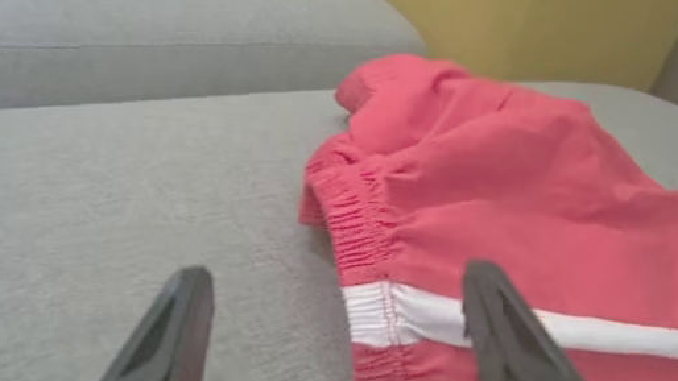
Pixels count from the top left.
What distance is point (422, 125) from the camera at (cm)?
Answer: 29.5 centimetres
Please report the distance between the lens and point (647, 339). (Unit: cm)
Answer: 22.0 centimetres
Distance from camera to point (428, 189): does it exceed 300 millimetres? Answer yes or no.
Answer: no
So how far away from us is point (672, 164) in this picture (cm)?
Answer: 46.3 centimetres
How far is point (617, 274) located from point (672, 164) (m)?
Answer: 0.247 metres
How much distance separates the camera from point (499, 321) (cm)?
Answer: 9.0 centimetres
